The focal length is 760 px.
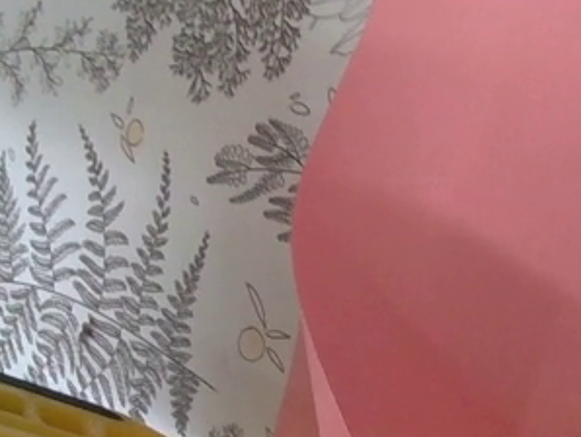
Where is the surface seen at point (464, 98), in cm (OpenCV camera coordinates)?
(3.3, -2.3, 14.2)

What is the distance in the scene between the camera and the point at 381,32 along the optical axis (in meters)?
0.16

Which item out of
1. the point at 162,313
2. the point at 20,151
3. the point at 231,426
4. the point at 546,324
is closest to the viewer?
the point at 546,324

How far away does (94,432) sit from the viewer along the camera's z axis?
0.13 metres

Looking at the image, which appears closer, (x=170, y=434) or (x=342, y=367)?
(x=342, y=367)

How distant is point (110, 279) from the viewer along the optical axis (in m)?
0.22

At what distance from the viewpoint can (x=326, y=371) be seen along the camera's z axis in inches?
6.24

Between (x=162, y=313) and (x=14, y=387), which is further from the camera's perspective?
(x=162, y=313)

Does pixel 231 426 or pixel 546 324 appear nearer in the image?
pixel 546 324

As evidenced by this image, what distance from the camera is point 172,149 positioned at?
0.664 ft

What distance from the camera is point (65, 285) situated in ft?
0.76

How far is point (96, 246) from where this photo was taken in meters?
0.22

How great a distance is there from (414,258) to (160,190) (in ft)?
0.27

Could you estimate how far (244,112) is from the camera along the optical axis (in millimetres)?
185

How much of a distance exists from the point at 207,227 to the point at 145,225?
0.03 meters

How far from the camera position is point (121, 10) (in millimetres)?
226

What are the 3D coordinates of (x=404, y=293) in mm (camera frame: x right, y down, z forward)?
(22, 15, 146)

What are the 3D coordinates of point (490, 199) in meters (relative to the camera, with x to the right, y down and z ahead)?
(0.036, -0.003, 0.136)

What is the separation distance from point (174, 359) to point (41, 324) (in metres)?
0.06

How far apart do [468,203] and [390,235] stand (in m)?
0.02

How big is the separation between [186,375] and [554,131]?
0.354 feet

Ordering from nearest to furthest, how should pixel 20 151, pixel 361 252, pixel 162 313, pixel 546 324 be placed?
1. pixel 546 324
2. pixel 361 252
3. pixel 162 313
4. pixel 20 151

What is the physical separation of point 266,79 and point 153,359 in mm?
77
